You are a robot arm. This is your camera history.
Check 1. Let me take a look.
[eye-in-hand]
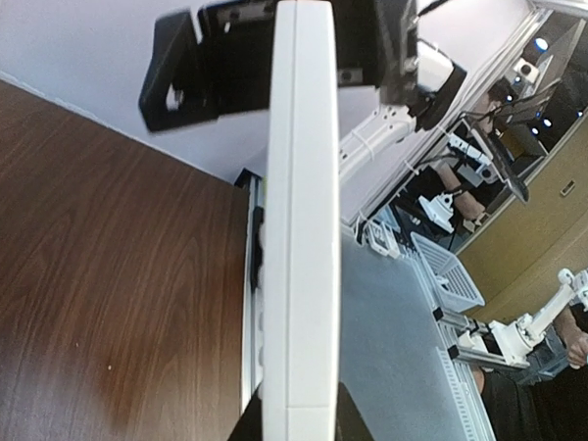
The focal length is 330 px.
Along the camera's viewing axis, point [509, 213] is 243.9 centimeters out.
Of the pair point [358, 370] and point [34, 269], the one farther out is point [358, 370].
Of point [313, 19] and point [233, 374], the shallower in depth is point [313, 19].
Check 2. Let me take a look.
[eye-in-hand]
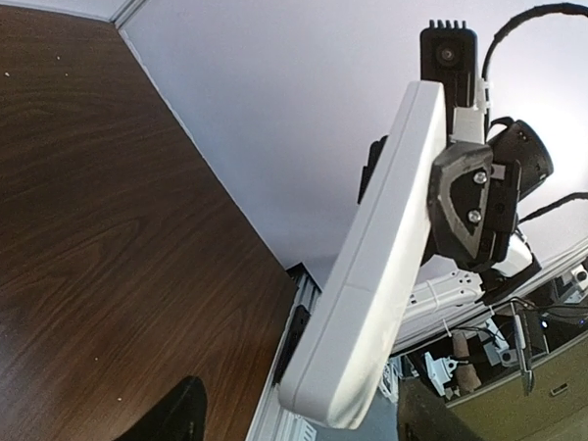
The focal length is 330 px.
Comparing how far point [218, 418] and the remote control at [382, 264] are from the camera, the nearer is the remote control at [382, 264].
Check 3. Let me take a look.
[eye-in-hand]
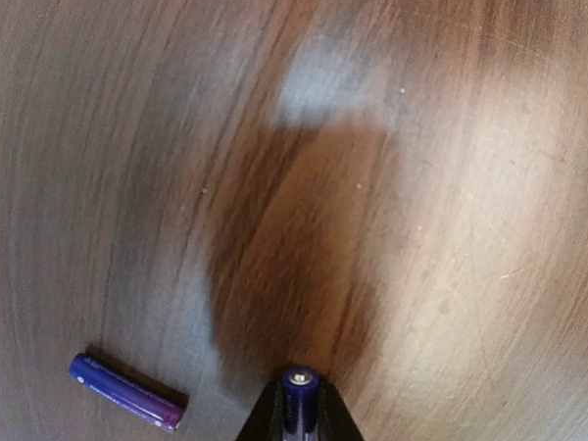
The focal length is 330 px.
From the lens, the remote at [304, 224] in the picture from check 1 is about 6.5 centimeters away.
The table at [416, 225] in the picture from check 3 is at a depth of 8.1 centimeters.
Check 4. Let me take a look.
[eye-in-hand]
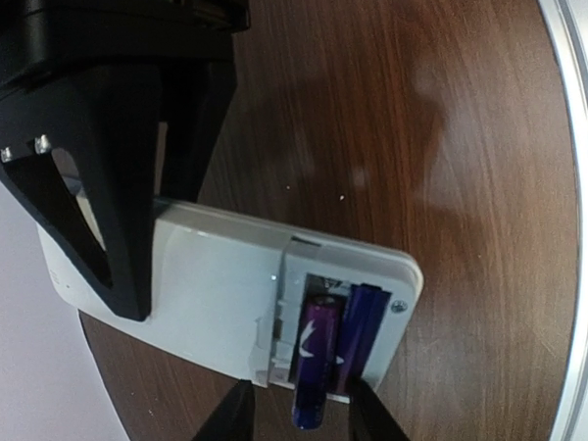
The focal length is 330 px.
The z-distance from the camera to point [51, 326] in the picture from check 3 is 9.7 centimeters.
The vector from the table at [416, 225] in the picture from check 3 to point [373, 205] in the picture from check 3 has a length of 1.3 centimeters.
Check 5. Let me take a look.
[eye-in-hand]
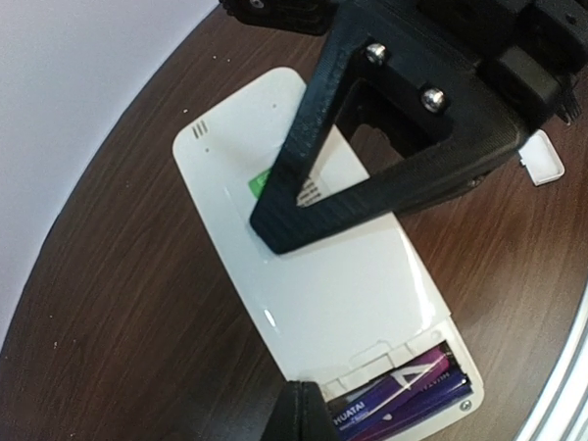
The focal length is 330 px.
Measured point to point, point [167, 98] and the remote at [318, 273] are 49.9 centimeters apart.
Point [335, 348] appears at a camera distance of 9.3 centimeters.
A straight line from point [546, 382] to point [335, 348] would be 24.9 centimeters long.
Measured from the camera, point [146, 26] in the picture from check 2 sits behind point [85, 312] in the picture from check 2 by 33.5 centimeters.
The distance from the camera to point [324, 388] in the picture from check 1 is 5.9 centimeters.
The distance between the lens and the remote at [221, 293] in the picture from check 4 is 8.7 centimeters.
